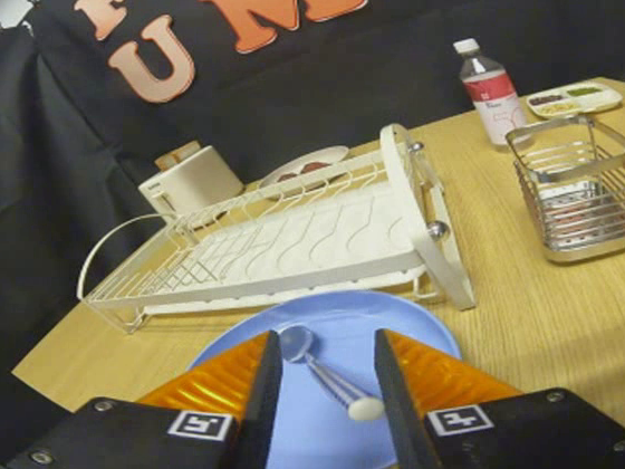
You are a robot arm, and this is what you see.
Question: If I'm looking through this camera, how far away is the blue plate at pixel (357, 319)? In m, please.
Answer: 0.293 m or so.

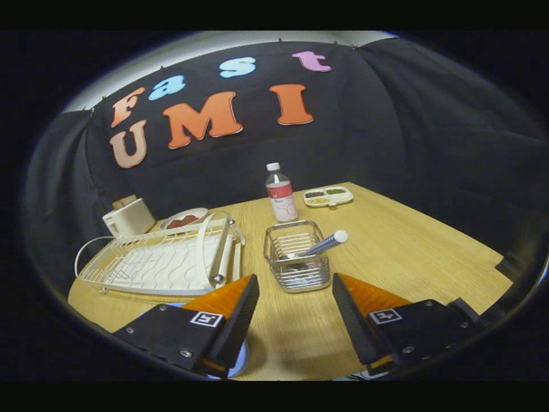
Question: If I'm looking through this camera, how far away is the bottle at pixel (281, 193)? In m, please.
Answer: 0.453 m or so.

